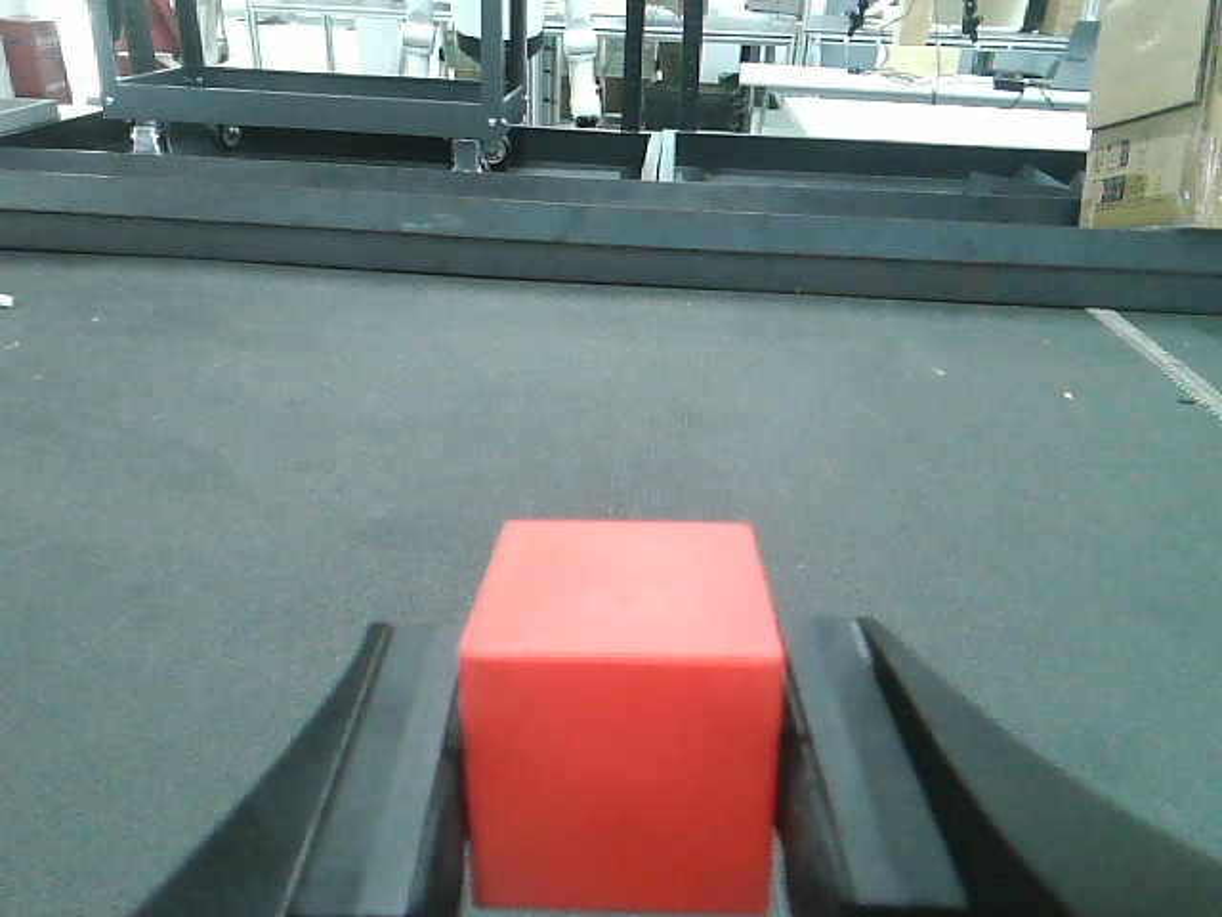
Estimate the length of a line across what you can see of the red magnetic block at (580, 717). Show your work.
Physical size: about 3.2 cm
Endpoints: (463, 717), (779, 717)
Size in the image = 779 - 463 = 316 px
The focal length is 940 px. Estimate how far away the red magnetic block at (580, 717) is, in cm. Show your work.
Distance = focal length * physical size / size in the image = 940 * 3.2 / 316 = 9.5 cm
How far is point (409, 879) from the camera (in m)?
0.074
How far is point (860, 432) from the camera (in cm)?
67.4
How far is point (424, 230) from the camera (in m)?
0.927
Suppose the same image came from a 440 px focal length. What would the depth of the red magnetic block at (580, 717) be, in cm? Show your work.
Distance = focal length * physical size / size in the image = 440 * 3.2 / 316 = 4.5 cm
